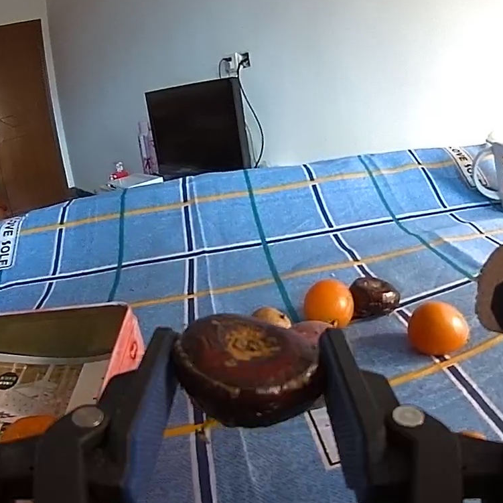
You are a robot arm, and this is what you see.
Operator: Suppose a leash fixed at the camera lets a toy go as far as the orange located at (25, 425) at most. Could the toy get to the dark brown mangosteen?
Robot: Yes
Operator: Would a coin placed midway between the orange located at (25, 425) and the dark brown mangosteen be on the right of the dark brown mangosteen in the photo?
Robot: No
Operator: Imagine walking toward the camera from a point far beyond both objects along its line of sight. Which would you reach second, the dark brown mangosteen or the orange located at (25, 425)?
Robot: The dark brown mangosteen
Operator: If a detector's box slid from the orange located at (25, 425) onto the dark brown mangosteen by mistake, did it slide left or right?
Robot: Right
